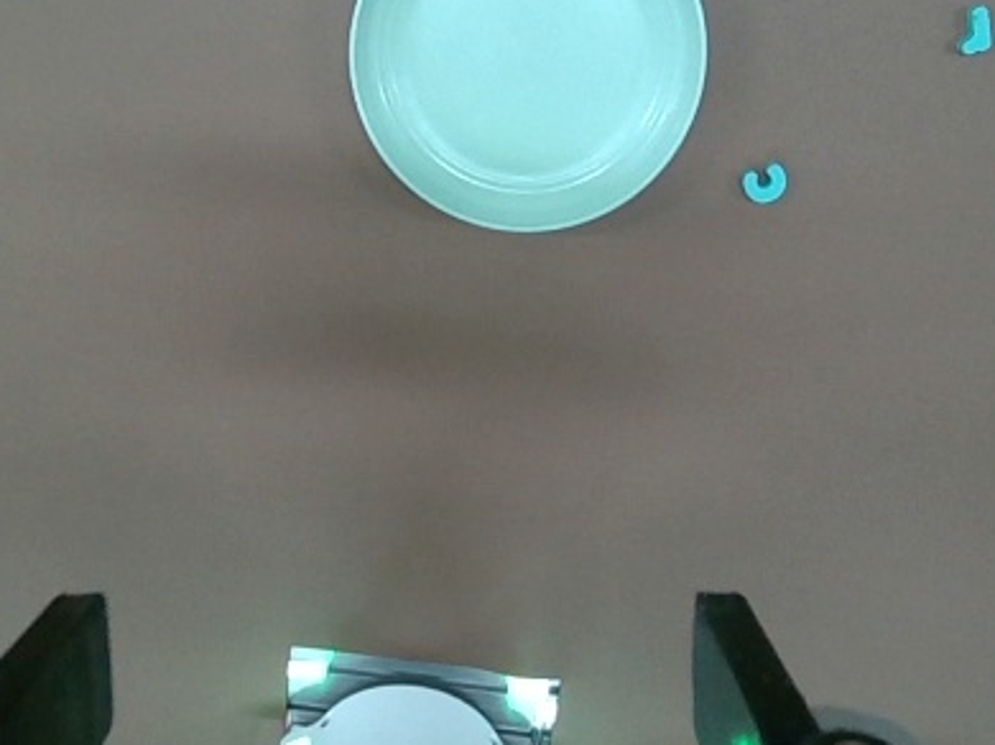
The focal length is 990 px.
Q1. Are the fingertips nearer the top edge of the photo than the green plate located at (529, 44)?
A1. No.

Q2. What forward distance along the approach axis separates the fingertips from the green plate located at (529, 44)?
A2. Roughly 41.2 cm ahead of the tips.

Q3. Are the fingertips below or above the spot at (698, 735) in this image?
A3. In the image, the fingertips are above the spot at (698, 735).

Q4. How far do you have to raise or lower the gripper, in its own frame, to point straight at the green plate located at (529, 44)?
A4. Move 13.8 cm up.

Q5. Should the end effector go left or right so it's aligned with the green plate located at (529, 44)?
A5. Looks like right.

